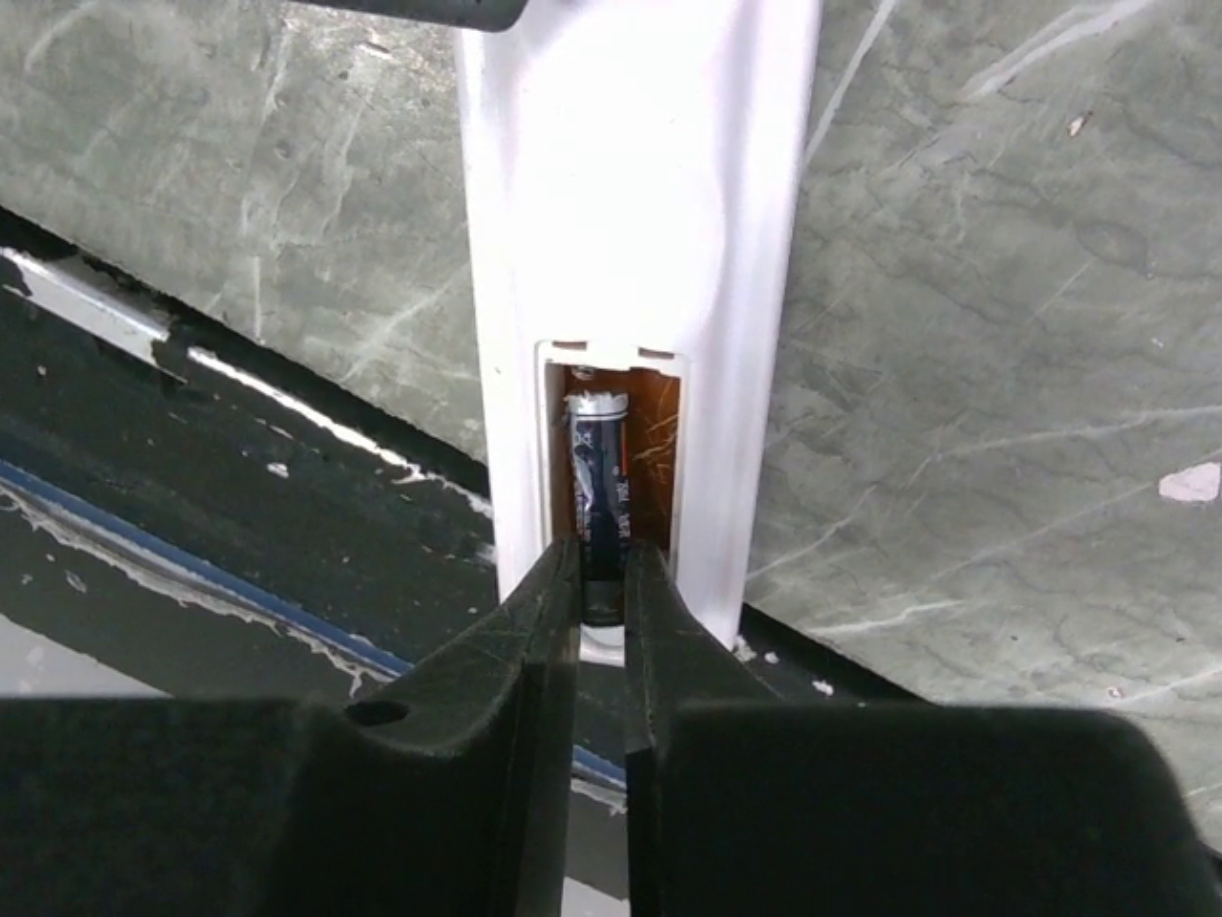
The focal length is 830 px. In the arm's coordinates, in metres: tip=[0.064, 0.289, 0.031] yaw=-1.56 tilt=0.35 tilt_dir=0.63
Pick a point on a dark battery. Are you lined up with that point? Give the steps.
Dark battery: pixel (596, 409)
Where the gripper would land: (632, 488)
Error right in the picture ≈ -0.001 m
Error up in the picture ≈ 0.031 m
Picture right, in the arm's axes = (cos(yaw), sin(yaw)) = (cos(-1.56), sin(-1.56)) = (0.011, -1.000)
Picture up, in the arm's axes = (-sin(yaw), cos(yaw)) = (1.000, 0.011)
Move = error right × picture right + error up × picture up = -0.001 × (0.011, -1.000) + 0.031 × (1.000, 0.011) = (0.031, 0.001) m
New position = tip + move = (0.064, 0.289) + (0.031, 0.001) = (0.095, 0.290) m
Length of the move = √(0.031² + 0.001²) = 0.031 m
Lined up (within 0.02 m)? 0.031 ≥ 0.02, so no
